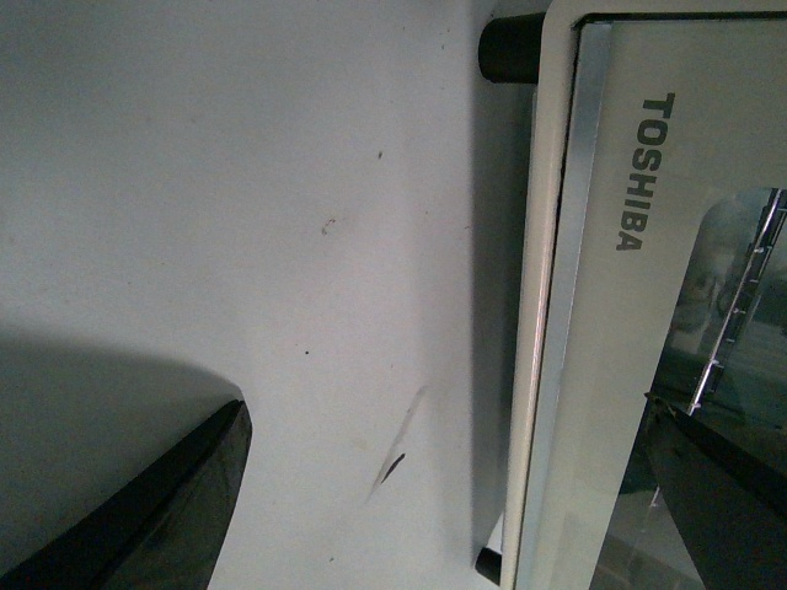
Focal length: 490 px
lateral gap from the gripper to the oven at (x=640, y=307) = 5.7 cm right
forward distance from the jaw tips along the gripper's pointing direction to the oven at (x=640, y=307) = 3.4 cm
